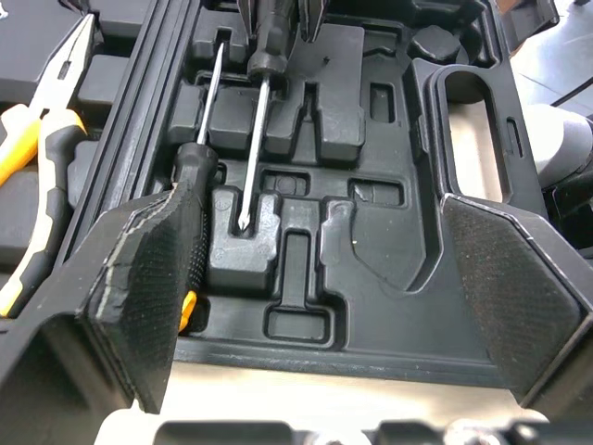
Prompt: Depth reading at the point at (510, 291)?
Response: 0.072m

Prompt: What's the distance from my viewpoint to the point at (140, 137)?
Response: 0.154m

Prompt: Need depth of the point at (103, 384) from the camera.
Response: 0.061m

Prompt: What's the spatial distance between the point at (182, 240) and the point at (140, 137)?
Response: 0.089m

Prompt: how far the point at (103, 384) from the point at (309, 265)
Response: 0.103m

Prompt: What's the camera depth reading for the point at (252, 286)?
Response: 0.148m

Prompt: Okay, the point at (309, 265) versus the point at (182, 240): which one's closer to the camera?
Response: the point at (182, 240)

